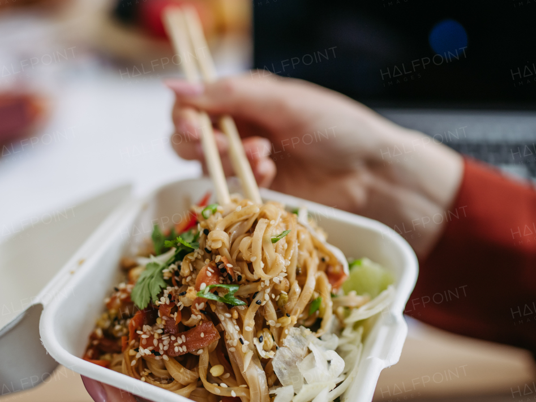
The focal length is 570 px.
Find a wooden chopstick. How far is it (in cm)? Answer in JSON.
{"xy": [204, 119], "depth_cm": 27.9}
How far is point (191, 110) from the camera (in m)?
0.287
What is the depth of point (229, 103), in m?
0.291
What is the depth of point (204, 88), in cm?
29.1
